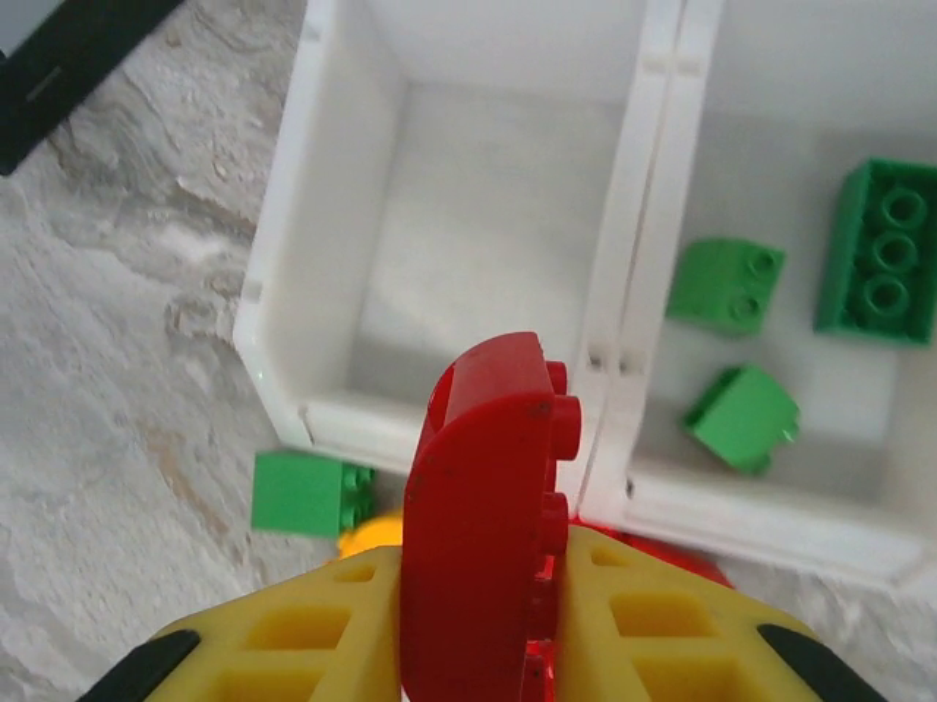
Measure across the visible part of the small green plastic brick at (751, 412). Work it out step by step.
Physical span ≈ 3.3 cm
Edges: (716, 454), (778, 383)
Span in the image = √((778 - 716)² + (454 - 383)²) = 94 px
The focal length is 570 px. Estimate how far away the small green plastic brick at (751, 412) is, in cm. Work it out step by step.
Depth = focal length × physical span / span in the image = 570 × 3.3 / 94 = 20.0 cm
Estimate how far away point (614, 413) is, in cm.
16.2
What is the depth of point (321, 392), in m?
0.232
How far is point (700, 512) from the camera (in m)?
0.190
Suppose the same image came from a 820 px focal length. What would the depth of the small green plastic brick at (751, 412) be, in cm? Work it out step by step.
Depth = focal length × physical span / span in the image = 820 × 3.3 / 94 = 28.8 cm
